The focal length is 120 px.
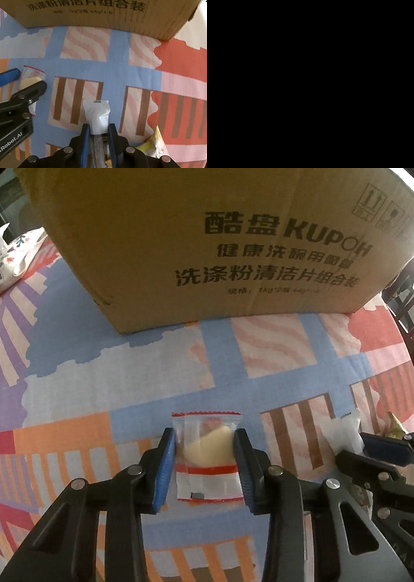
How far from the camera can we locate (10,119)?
66 millimetres

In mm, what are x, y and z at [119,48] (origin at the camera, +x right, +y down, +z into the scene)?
(20, -44, 141)

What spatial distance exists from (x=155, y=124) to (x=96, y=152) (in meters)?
0.072

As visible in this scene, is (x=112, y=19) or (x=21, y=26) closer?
(x=112, y=19)

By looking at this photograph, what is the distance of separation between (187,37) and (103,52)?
13.0 cm

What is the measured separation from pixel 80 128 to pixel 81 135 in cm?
4.2

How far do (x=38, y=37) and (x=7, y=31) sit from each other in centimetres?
11.1

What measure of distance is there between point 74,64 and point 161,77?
10.6 cm

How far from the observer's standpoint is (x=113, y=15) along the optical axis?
0.377 ft

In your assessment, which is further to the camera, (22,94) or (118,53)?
(118,53)

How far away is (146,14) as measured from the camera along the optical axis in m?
0.099

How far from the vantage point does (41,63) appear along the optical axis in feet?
0.486

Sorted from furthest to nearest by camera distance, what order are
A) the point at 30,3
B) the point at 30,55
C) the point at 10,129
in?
the point at 30,55
the point at 30,3
the point at 10,129

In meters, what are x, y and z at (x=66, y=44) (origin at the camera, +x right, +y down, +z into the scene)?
(-0.050, -0.055, 0.150)

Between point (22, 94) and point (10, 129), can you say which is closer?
point (10, 129)

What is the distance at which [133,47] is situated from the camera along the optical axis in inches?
5.51

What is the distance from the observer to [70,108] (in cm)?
13.3

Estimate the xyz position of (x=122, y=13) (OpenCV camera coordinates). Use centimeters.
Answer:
(2.0, -7.4, 10.9)

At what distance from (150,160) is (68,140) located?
9.8 cm

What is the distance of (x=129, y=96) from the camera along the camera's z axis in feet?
0.426

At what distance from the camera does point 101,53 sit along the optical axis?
142 mm

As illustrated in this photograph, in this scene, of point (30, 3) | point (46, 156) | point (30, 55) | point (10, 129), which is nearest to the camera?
point (10, 129)

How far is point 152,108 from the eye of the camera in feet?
0.410
